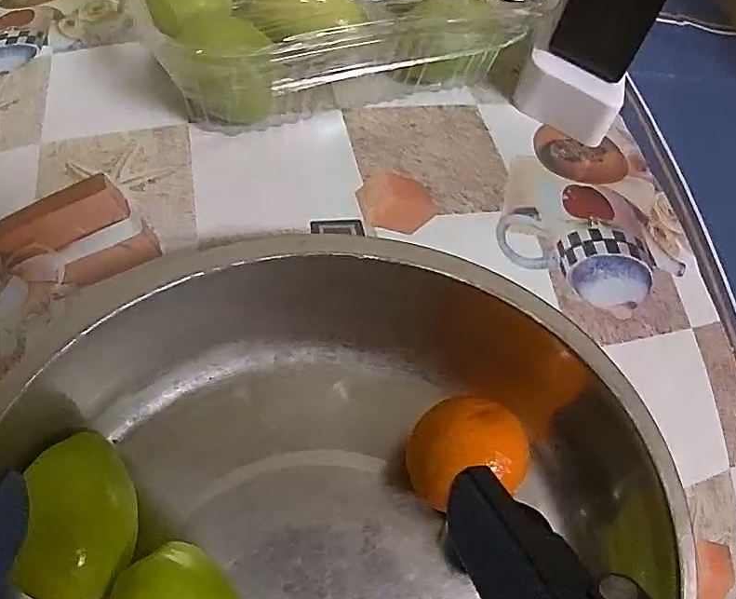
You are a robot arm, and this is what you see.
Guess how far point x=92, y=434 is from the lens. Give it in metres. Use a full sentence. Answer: Point x=92, y=434 has a depth from the camera of 0.153 metres.
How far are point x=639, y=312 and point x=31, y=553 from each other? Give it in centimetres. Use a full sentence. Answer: Point x=639, y=312 and point x=31, y=553 are 23.5 centimetres apart.
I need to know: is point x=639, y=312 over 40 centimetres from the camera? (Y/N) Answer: N.
